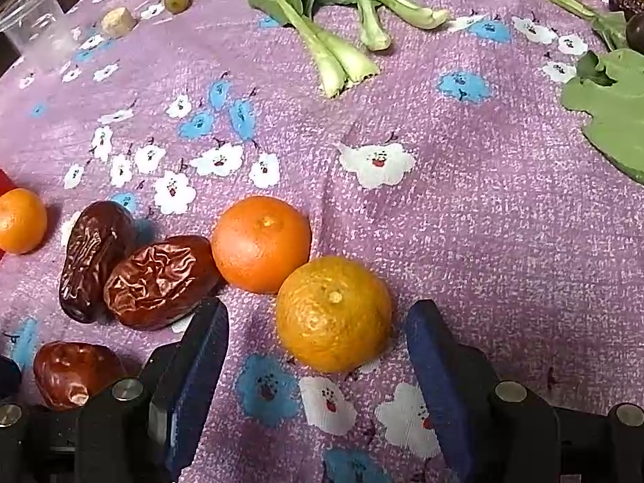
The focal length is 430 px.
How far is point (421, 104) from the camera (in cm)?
16.8
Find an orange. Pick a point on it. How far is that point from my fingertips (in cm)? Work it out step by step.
Where the fingertips would meet: at (318, 314), depth ≈ 12.9 cm
Orange: at (330, 305), depth ≈ 10.8 cm
Ahead = object depth - fingertip depth = 10.8 - 12.9 = -2.1 cm
Right of the fingertips ≈ 0.3 cm
Down from the fingertips ≈ -0.8 cm
Straight-line distance = sqrt(ahead^2 + right^2 + down^2) = sqrt((-2.1)^2 + 0.3^2 + (-0.8)^2) = 2.3 cm
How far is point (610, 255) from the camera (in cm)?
11.8
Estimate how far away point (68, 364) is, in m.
0.121
